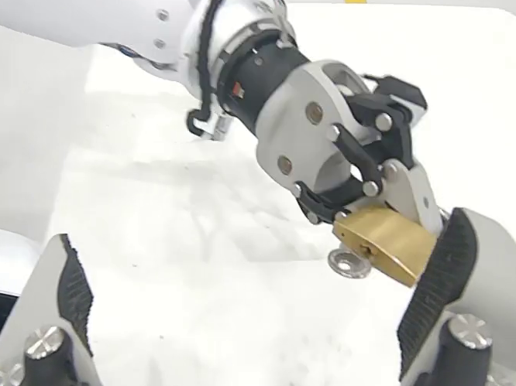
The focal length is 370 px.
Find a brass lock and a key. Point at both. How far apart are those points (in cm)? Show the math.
Brass lock: pixel (386, 246), depth ≈ 16.6 cm
Key: pixel (348, 264), depth ≈ 19.3 cm
Gap in the image plane ≈ 1.5 cm
Depth gap = 19.3 − 16.6 = 2.7 cm
Total distance = √(gap in the image plane² + depth gap²) = √(1.5² + 2.7²) = 3.1 cm
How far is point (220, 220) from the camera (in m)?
0.38
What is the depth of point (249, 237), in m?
0.37
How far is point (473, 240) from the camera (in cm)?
8.5
